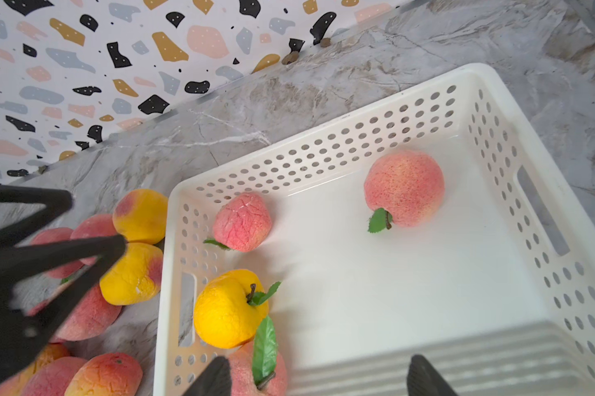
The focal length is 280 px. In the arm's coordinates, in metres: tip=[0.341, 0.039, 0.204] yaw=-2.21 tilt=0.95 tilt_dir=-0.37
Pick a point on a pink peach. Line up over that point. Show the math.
Pink peach: pixel (405, 184)
Where the gripper would land: (391, 361)
Error right in the picture ≈ 0.033 m
Error up in the picture ≈ 0.128 m
Picture right, in the arm's axes = (cos(yaw), sin(yaw)) = (cos(-2.21), sin(-2.21)) = (-0.597, -0.803)
Picture up, in the arm's axes = (-sin(yaw), cos(yaw)) = (0.803, -0.597)
Move = error right × picture right + error up × picture up = 0.033 × (-0.597, -0.803) + 0.128 × (0.803, -0.597) = (0.083, -0.103) m
Target = tip + move = (0.341, 0.039) + (0.083, -0.103) = (0.424, -0.064) m
Length of the move = √(0.083² + (-0.103)²) = 0.132 m
Lined up to begin with (within 0.02 m)? 0.132 ≥ 0.02, so no
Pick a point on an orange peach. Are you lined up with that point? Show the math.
Orange peach: pixel (103, 386)
Where the gripper would land: (391, 361)
Error right in the picture ≈ -0.283 m
Error up in the picture ≈ -0.027 m
Picture right, in the arm's axes = (cos(yaw), sin(yaw)) = (cos(-2.21), sin(-2.21)) = (-0.597, -0.803)
Picture up, in the arm's axes = (-sin(yaw), cos(yaw)) = (0.803, -0.597)
Move = error right × picture right + error up × picture up = -0.283 × (-0.597, -0.803) + (-0.027) × (0.803, -0.597) = (0.147, 0.243) m
Target = tip + move = (0.341, 0.039) + (0.147, 0.243) = (0.488, 0.282) m
Length of the move = √(0.147² + 0.243²) = 0.284 m
Lined up (within 0.02 m)? 0.284 ≥ 0.02, so no
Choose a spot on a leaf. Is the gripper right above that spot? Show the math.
Leaf: pixel (265, 345)
Where the gripper would land: (391, 361)
Error right in the picture ≈ -0.098 m
Error up in the picture ≈ 0.011 m
Picture right, in the arm's axes = (cos(yaw), sin(yaw)) = (cos(-2.21), sin(-2.21)) = (-0.597, -0.803)
Picture up, in the arm's axes = (-sin(yaw), cos(yaw)) = (0.803, -0.597)
Move = error right × picture right + error up × picture up = -0.098 × (-0.597, -0.803) + 0.011 × (0.803, -0.597) = (0.067, 0.072) m
Target = tip + move = (0.341, 0.039) + (0.067, 0.072) = (0.408, 0.111) m
Length of the move = √(0.067² + 0.072²) = 0.098 m
Lined up (within 0.02 m)? 0.098 ≥ 0.02, so no
